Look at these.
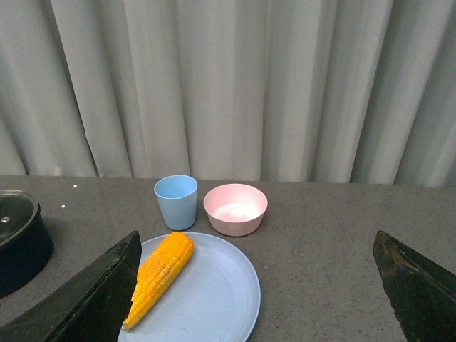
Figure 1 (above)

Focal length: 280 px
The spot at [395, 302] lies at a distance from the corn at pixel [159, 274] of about 343 millimetres.
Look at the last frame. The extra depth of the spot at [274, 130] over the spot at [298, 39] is 116 millimetres.
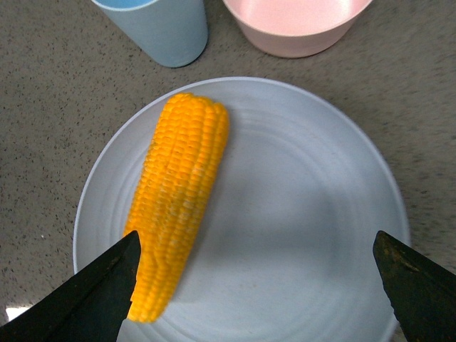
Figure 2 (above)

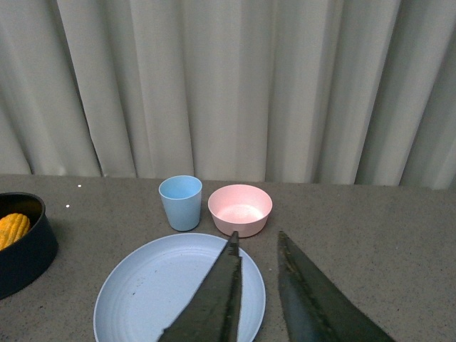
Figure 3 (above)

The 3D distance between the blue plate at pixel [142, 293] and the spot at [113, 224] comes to 188 millimetres.
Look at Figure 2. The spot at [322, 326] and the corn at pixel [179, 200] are 121 millimetres apart.
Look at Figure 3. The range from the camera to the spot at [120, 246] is 492 millimetres.
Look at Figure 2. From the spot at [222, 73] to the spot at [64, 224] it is 182 millimetres.
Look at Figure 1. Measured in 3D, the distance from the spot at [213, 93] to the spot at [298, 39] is 188 millimetres.
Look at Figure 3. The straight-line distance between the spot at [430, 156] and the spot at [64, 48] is 808 millimetres.
